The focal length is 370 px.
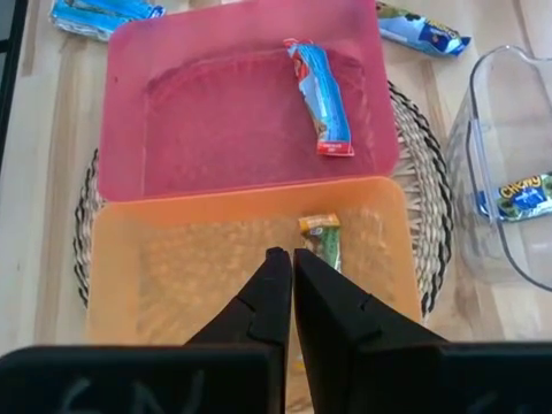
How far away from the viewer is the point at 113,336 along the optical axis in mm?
320

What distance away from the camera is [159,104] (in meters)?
0.412

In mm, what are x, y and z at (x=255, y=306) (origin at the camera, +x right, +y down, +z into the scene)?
(-4, 19, 71)

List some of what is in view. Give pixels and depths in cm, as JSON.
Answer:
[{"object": "tan bar", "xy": [321, 235], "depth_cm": 32.3}]

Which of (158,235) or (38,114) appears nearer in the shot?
(158,235)

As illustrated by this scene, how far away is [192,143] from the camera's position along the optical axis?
394mm

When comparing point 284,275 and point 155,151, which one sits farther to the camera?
point 155,151

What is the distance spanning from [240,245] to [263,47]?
0.217 metres

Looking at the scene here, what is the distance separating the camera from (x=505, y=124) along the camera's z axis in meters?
0.356

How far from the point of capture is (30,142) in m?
0.431

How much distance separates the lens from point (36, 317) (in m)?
0.372

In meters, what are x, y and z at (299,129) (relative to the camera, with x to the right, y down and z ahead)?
(0.023, -0.078, 0.380)

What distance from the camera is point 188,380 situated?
3.4 cm

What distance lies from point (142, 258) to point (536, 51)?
43.7cm

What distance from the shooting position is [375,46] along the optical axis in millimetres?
326

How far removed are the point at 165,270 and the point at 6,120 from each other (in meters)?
0.293

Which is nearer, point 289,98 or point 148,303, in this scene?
point 148,303

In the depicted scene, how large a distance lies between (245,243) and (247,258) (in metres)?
0.014
